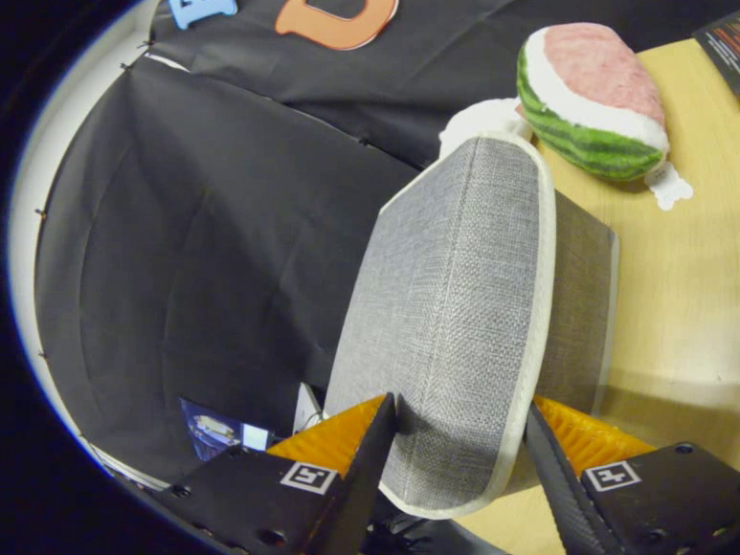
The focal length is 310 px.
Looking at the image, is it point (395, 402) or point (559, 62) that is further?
point (559, 62)

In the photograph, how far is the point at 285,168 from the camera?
0.875 m

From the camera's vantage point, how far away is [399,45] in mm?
512

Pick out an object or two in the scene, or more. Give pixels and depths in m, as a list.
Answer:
- watermelon-shaped plush (594, 101): 0.169 m
- grey fabric storage box (579, 293): 0.181 m

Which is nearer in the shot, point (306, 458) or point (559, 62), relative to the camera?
point (306, 458)

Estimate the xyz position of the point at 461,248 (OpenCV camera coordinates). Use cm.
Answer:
(4.0, -1.5, 13.0)

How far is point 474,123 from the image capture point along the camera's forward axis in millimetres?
370

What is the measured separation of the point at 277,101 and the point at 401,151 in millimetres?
474

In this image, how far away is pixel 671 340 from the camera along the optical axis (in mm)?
151

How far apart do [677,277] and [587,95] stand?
206 millimetres

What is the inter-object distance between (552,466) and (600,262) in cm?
20.7

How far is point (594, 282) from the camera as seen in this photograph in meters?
0.193

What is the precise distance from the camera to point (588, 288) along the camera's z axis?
188mm

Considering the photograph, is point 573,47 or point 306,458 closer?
point 306,458

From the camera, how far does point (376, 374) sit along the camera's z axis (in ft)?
0.598

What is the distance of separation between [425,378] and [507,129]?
1.239ft

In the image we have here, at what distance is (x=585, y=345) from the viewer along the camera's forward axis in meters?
0.181

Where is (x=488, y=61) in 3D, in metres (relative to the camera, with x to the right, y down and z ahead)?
(0.207, -0.536, 0.470)
